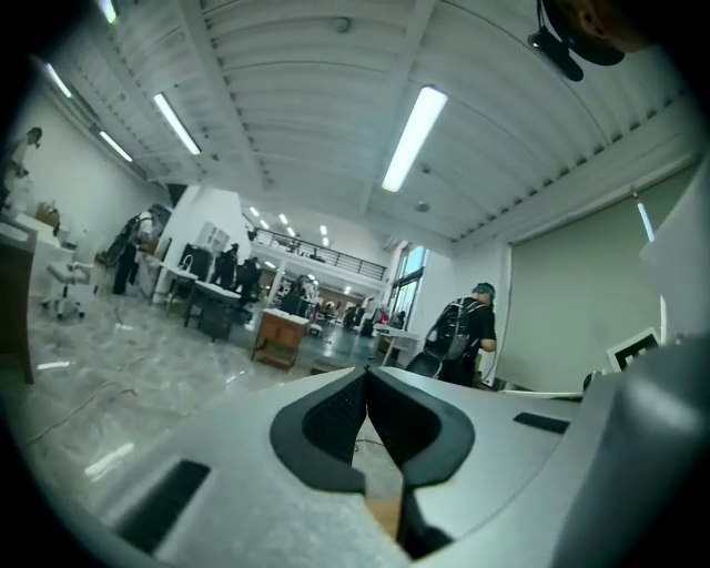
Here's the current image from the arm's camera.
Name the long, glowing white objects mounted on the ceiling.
Fluorescent-style tube lights
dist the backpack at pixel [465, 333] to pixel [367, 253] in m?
4.47
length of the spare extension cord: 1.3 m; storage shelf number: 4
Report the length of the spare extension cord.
1.3 m
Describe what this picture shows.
A fisheye view from above a black-fingered gripper shows a large white workspace with a shiny marble-patterned floor, desks, ceiling lights and several people, some wearing backpacks.
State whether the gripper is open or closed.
The gripper is closed, with its fingertips meeting.
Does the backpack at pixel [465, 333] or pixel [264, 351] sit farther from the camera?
pixel [264, 351]
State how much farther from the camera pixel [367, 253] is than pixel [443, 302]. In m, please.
2.30
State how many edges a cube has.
A cube has 12 edges.
